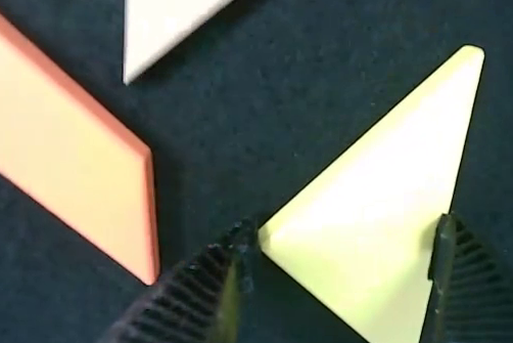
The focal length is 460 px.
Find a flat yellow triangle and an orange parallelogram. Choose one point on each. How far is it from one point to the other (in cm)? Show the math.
Flat yellow triangle: pixel (377, 210), depth ≈ 12.0 cm
Orange parallelogram: pixel (61, 159), depth ≈ 10.6 cm
Gap across the image ≈ 7.5 cm
Depth gap = 12.0 - 10.6 = 1.4 cm
Total distance = √(gap across the image² + depth gap²) = √(7.5² + 1.4²) = 7.6 cm
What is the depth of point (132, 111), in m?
0.107
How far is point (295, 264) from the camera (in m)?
0.123
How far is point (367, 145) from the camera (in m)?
0.115
